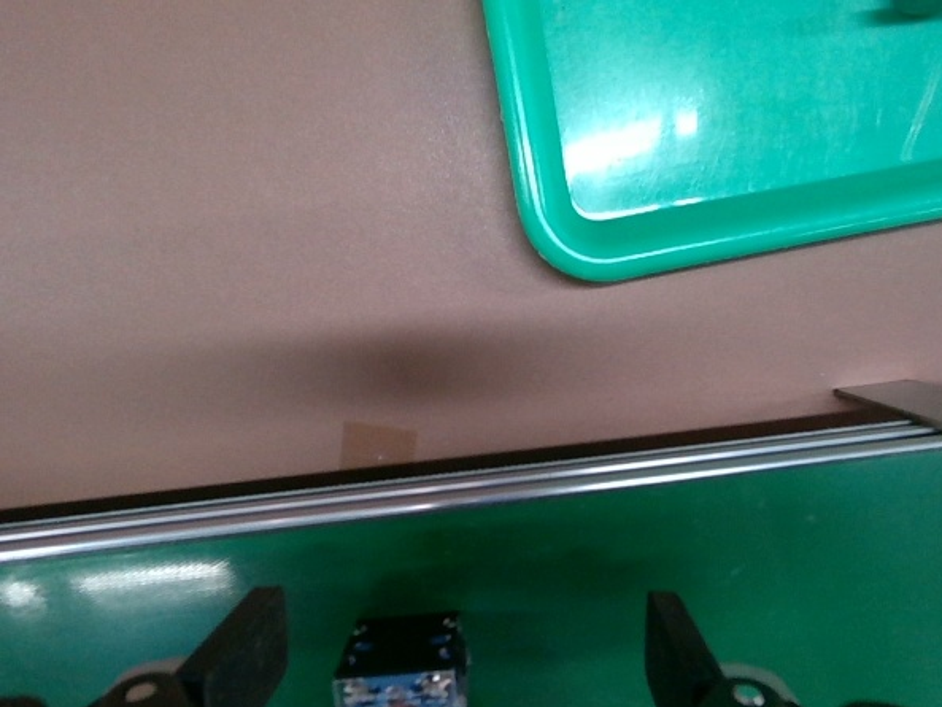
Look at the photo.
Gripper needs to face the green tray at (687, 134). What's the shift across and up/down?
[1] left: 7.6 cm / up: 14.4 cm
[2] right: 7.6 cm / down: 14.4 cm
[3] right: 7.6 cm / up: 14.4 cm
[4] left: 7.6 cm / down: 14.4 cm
3
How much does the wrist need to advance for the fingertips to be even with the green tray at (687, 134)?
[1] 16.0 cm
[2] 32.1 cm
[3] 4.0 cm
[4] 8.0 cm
4
